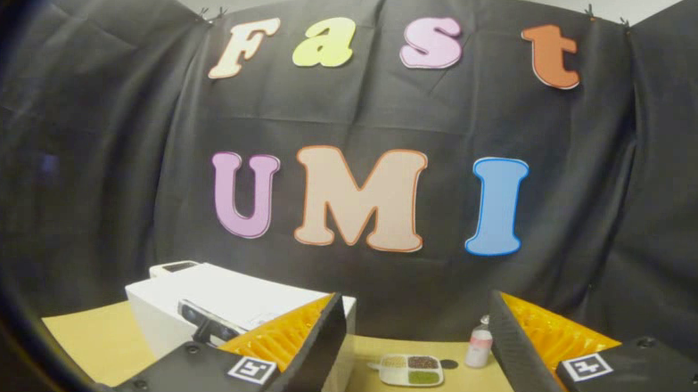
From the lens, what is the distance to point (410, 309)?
2.462 ft

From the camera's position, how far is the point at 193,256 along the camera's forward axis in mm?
933

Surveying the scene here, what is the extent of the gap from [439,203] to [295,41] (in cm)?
78.8

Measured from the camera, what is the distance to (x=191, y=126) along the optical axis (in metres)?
0.94

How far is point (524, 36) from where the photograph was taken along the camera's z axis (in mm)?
643

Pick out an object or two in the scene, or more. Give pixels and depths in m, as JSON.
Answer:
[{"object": "microwave", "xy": [238, 294], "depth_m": 0.527}, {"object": "small divided tray", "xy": [411, 370], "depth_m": 0.584}, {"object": "small bottle", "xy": [480, 349], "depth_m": 0.563}]

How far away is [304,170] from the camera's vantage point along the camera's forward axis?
2.713 ft

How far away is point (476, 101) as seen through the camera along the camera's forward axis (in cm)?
69.7

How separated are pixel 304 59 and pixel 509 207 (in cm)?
82.9

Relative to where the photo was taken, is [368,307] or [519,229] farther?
[368,307]

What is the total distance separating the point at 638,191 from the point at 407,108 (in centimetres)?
74.0

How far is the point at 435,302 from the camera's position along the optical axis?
0.73 metres

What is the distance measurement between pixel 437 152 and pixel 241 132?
0.63 m

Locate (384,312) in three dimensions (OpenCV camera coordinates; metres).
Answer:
(0.086, 0.386, 0.768)

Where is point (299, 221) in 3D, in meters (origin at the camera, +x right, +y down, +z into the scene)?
(-0.149, 0.085, 0.830)

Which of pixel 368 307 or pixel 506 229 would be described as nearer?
pixel 506 229

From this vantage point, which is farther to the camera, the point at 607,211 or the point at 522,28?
the point at 522,28

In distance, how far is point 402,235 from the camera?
2.463ft
